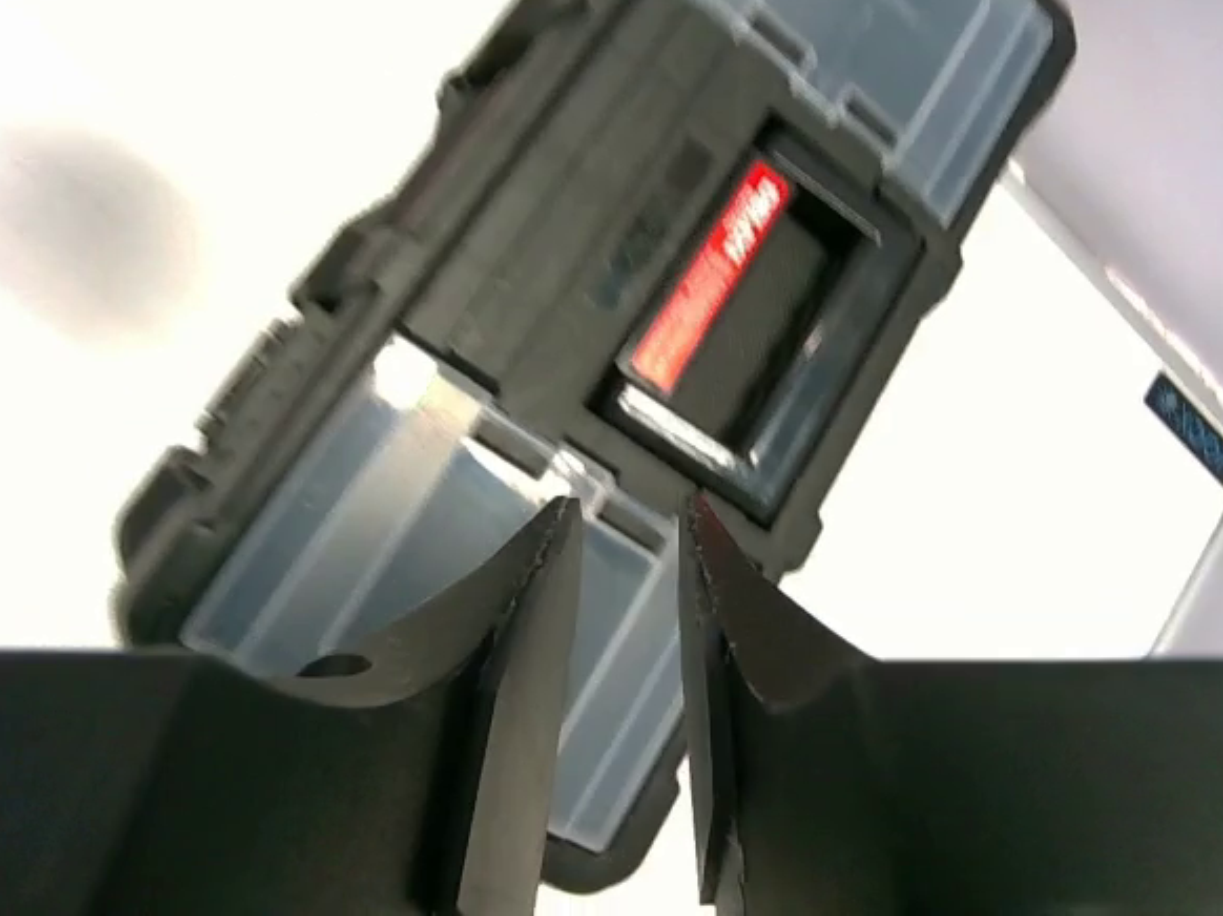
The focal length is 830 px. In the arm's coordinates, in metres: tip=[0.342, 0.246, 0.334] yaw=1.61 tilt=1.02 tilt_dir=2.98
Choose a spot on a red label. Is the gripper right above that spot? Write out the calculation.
Red label: pixel (665, 354)
Spot straight below the gripper: (531, 512)
Offset right in the picture: about 0.042 m
Offset up in the picture: about 0.052 m
Picture right, in the arm's axes = (cos(yaw), sin(yaw)) = (cos(1.61), sin(1.61)) = (-0.039, 0.999)
Picture up, in the arm's axes = (-sin(yaw), cos(yaw)) = (-0.999, -0.039)
Move = offset right * picture right + offset up * picture up = 0.042 * (-0.039, 0.999) + 0.052 * (-0.999, -0.039) = (-0.054, 0.040) m
Target = tip + move = (0.342, 0.246) + (-0.054, 0.040) = (0.288, 0.286) m
Length of the move = sqrt((-0.054)^2 + 0.040^2) = 0.067 m
Lined up (within 0.02 m)? 0.067 >= 0.02, so no
